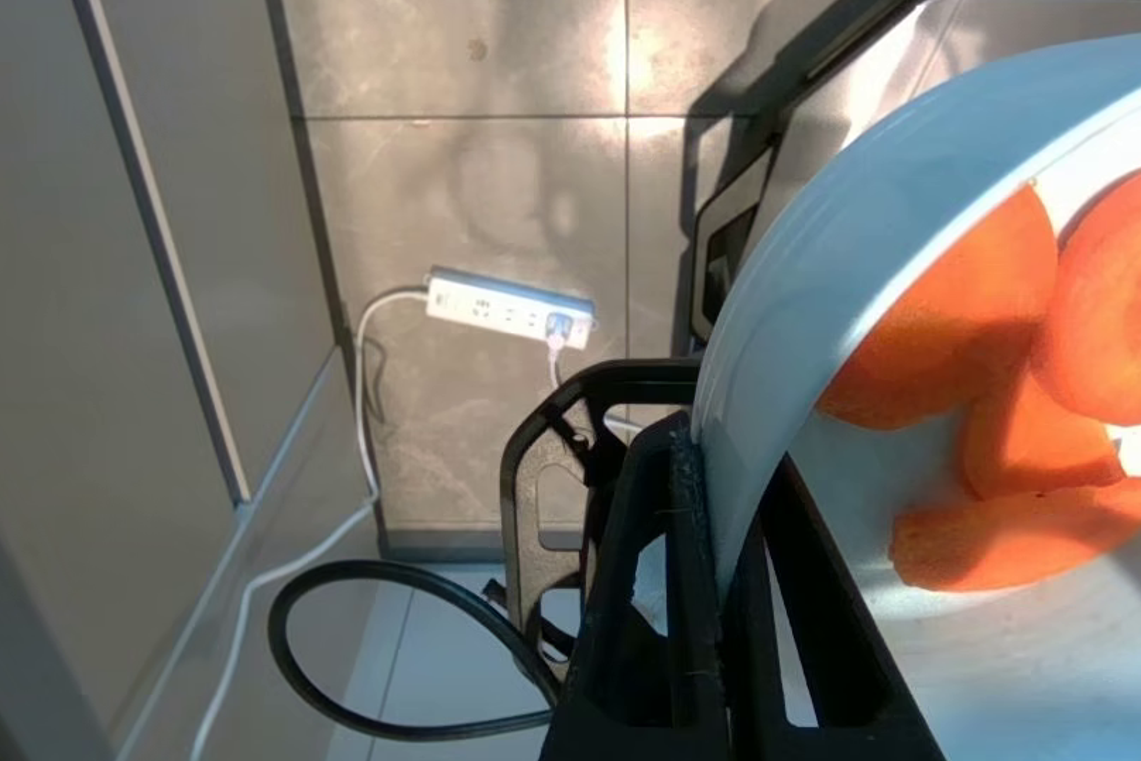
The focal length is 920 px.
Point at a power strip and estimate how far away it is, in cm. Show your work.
Location: (494, 305)
Edge pixels: (428, 290), (592, 326)
Size in pixels = √((592 - 428)² + (326 - 290)²) = 168 px
Actual size ≈ 20.9 cm
Depth = focal length × actual size / size in pixels = 920 × 20.9 / 168 = 114.5 cm
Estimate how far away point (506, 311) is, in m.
1.155
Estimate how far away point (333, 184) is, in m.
1.086
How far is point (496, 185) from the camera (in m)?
1.089
